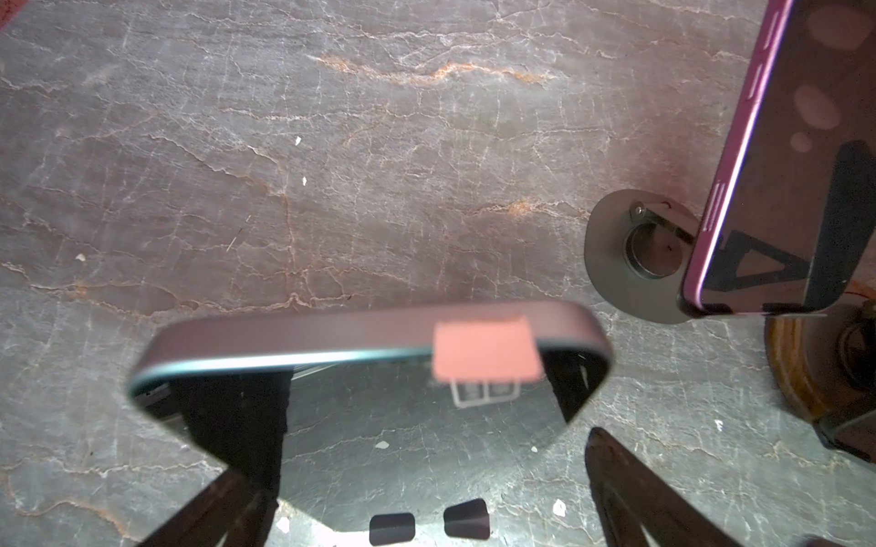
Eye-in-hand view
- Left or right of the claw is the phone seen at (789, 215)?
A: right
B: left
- A
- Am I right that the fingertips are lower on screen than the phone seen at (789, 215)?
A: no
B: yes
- B
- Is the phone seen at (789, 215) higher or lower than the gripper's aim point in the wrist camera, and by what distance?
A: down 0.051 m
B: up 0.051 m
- B
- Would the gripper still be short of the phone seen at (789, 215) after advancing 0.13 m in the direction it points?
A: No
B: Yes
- A
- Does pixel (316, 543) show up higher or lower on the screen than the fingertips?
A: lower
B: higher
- A
